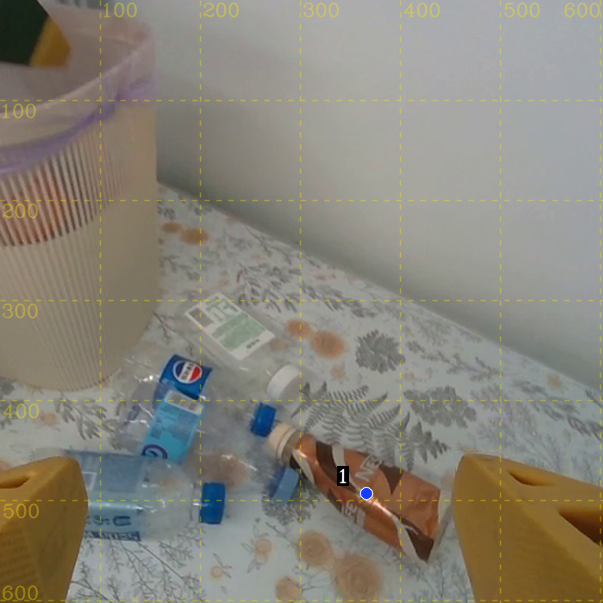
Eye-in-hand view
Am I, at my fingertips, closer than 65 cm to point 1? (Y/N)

Y.

